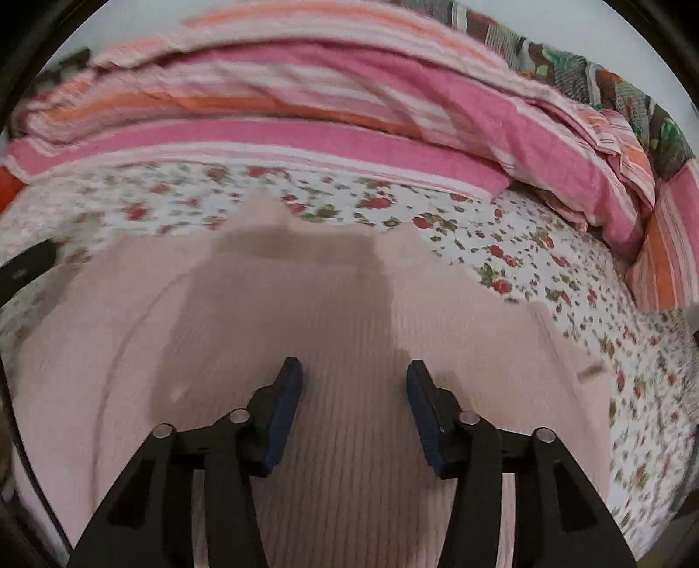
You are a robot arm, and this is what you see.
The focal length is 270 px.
> Tell me the distance from the viewpoint to the sweater @ 332,331.
5.5 in
> Tell me the distance from the viewpoint to the surface at 414,373.
4.2 in
> Tell me the distance from the viewpoint to the surface at 269,455.
2.6 in
